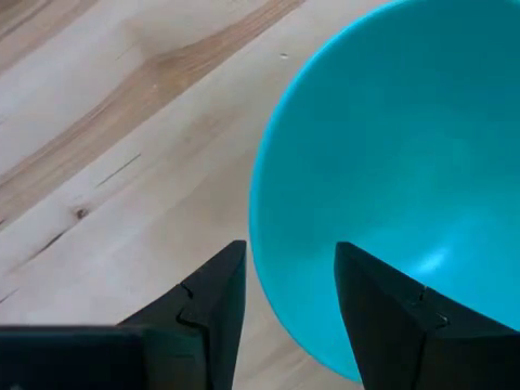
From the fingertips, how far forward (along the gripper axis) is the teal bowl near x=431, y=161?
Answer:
~8.1 centimeters.
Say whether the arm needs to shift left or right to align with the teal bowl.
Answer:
Right.
